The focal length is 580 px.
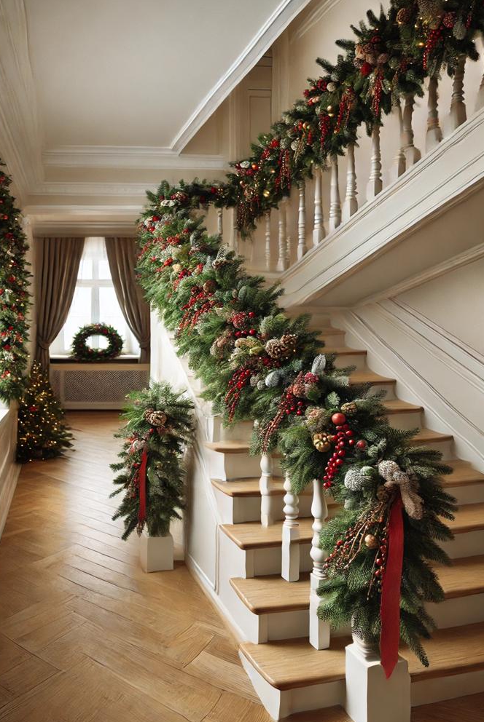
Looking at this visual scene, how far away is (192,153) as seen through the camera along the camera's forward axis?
5978 millimetres

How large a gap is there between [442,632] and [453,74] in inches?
99.6

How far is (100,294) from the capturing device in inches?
406

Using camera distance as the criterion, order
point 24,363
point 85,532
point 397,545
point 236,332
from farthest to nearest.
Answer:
point 24,363, point 85,532, point 236,332, point 397,545

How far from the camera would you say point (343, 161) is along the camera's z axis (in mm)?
5669

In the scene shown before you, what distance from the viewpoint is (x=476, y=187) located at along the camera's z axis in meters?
2.73

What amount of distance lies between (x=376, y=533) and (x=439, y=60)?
2156 millimetres

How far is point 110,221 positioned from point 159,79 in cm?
514

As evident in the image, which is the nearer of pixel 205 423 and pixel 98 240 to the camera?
pixel 205 423

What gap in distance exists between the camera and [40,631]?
111 inches

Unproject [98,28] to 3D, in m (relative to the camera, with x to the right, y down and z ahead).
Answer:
(-0.85, -1.97, 3.42)

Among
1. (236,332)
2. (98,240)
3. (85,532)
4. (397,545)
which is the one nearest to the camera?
(397,545)

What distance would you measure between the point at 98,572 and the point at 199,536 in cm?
66

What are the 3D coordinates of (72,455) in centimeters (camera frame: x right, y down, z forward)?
(-195, 109, 669)

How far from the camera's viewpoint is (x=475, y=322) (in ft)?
11.6

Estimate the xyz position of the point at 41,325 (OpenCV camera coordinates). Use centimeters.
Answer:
(-330, -58, 955)

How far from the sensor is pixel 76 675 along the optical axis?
248 cm

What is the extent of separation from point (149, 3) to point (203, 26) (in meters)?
0.37

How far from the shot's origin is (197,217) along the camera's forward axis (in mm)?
6082

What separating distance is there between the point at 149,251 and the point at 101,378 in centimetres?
550

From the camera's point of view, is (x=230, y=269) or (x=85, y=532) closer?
(x=230, y=269)

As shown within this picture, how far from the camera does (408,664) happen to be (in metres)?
2.26

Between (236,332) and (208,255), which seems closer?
(236,332)
